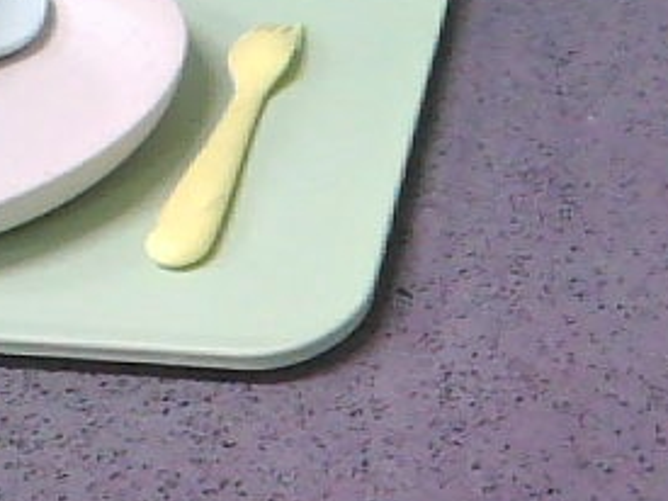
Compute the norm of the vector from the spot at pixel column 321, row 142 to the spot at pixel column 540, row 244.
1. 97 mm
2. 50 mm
1
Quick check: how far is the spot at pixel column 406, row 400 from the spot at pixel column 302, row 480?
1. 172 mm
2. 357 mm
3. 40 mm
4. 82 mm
3
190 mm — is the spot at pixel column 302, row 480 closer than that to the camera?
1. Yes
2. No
2
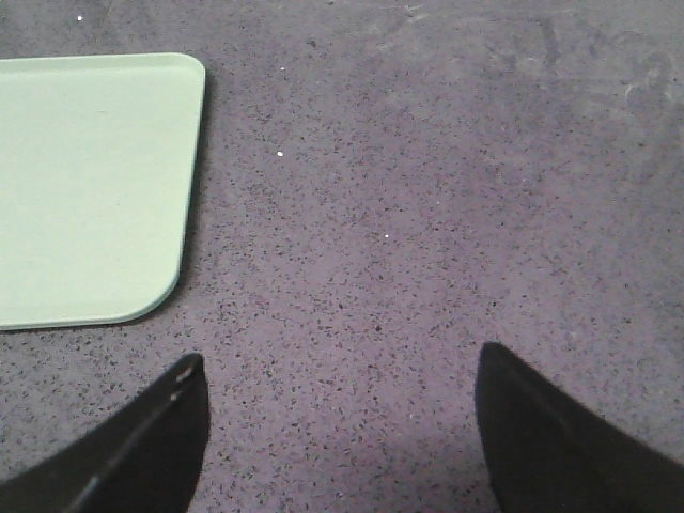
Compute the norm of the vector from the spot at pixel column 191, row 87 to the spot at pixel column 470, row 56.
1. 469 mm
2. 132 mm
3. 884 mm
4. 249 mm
4
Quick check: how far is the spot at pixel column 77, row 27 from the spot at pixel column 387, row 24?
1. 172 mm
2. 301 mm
2
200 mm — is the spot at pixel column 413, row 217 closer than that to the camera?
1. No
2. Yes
1
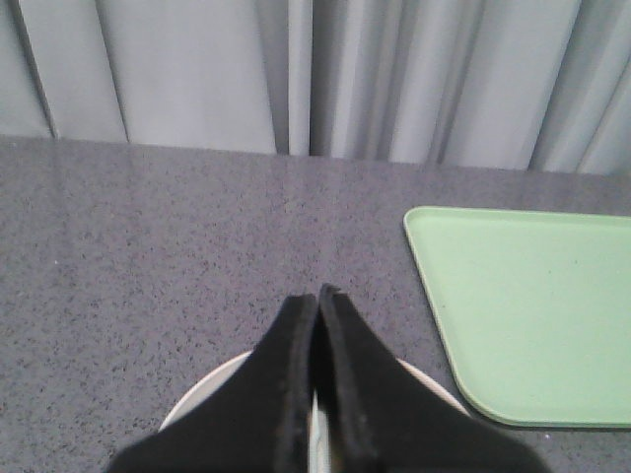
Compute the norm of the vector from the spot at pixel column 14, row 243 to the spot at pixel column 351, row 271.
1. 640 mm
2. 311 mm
2
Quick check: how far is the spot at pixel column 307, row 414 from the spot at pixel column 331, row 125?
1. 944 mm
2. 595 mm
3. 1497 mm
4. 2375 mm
2
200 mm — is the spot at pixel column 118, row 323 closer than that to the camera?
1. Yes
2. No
2
